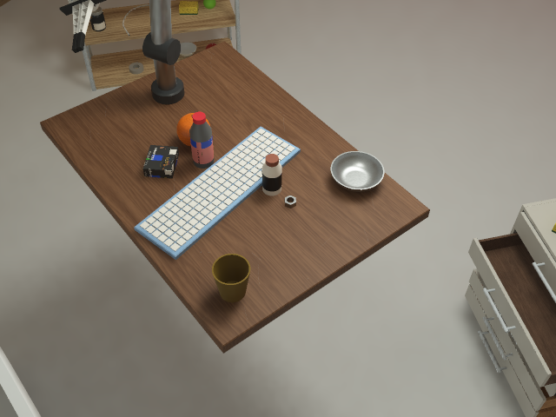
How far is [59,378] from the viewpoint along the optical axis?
2.265 m

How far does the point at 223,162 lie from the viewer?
5.381 feet

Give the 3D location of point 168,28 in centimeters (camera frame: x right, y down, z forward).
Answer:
(-26.7, -44.2, 166.1)

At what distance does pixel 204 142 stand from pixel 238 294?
40.2 centimetres

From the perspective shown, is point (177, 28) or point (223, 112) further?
point (177, 28)

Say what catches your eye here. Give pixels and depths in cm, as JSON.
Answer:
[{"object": "cup", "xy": [231, 274], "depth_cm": 141.2}, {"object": "bottle", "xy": [201, 142], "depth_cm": 158.1}]

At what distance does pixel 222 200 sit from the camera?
1.557 metres

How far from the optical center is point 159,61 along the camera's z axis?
67.40 inches

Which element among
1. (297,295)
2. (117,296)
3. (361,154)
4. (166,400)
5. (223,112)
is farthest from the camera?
(117,296)

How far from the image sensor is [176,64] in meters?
1.912

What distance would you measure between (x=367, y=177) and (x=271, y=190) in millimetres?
236

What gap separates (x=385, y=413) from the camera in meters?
2.194

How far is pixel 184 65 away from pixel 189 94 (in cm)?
12.7

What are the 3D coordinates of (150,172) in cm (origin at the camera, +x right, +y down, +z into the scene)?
(-30.3, -8.6, 161.3)

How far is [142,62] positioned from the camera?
11.052 ft

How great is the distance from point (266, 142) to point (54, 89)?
6.287ft

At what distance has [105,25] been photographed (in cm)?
310.8

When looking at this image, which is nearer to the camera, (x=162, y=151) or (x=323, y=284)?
(x=323, y=284)
